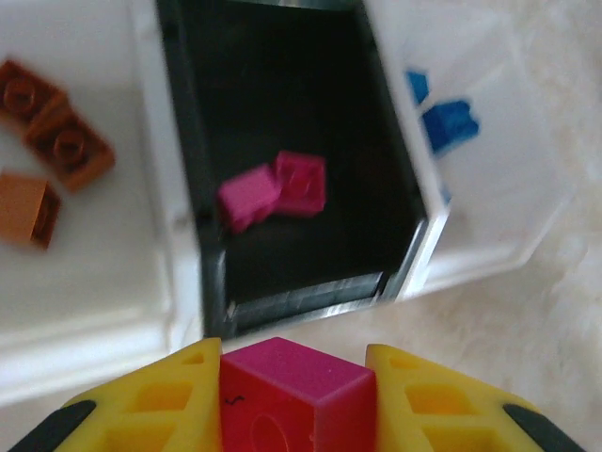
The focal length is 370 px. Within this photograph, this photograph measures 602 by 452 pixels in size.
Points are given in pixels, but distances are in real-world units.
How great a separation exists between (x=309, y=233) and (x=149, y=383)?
188 millimetres

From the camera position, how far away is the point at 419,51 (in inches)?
10.62

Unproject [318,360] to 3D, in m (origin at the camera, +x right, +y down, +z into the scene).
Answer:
(0.005, 0.028, 0.078)

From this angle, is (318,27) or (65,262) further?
(318,27)

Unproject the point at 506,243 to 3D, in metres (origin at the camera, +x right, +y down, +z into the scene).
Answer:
(0.148, 0.010, 0.257)

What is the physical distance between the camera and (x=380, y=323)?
0.848 feet

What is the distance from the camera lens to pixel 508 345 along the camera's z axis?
29.3 centimetres

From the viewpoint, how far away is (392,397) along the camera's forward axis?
67 millimetres

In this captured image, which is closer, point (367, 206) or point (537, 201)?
point (367, 206)

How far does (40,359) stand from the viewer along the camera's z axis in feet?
0.503

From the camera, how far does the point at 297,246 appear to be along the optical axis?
0.808ft

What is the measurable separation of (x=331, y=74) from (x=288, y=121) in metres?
0.045

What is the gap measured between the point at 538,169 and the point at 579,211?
16.6 centimetres

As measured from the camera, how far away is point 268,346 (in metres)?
0.084

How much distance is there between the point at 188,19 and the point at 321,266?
163 mm

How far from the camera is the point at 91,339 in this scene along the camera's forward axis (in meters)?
0.158

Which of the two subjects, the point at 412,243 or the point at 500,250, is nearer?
the point at 412,243

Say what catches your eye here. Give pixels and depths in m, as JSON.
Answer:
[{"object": "magenta lego", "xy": [293, 386], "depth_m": 0.067}, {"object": "black container", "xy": [283, 104], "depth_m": 0.269}]
